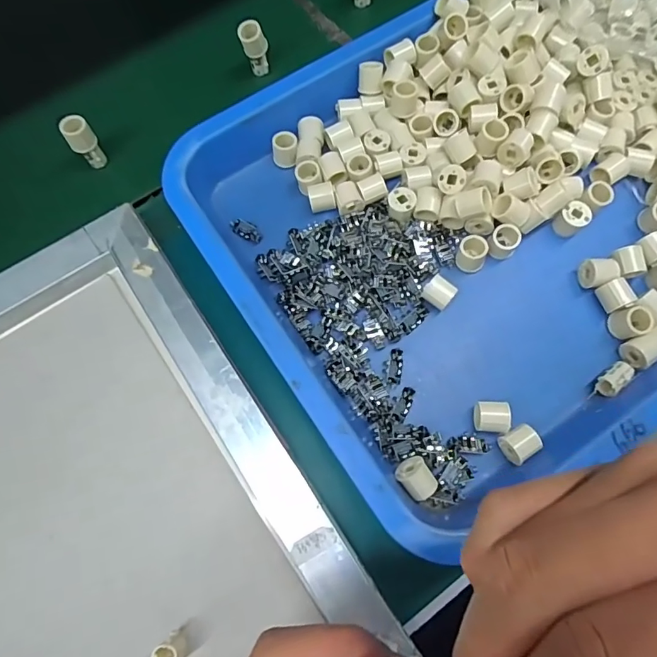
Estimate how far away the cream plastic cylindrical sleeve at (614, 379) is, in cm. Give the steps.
Edge pixels: (597, 394), (629, 364)
Actual span ≈ 2.8 cm
Span in the image = √((629 − 597)² + (394 − 364)²) = 44 px
Focal length ≈ 470 px
Distance = focal length × actual span / span in the image = 470 × 2.8 / 44 = 29.9 cm
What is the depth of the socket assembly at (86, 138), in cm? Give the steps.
Edge pixels: (66, 115), (101, 168)
Actual span ≈ 4.9 cm
Span in the image = √((101 − 66)² + (168 − 115)²) = 64 px
Distance = focal length × actual span / span in the image = 470 × 4.9 / 64 = 36.0 cm
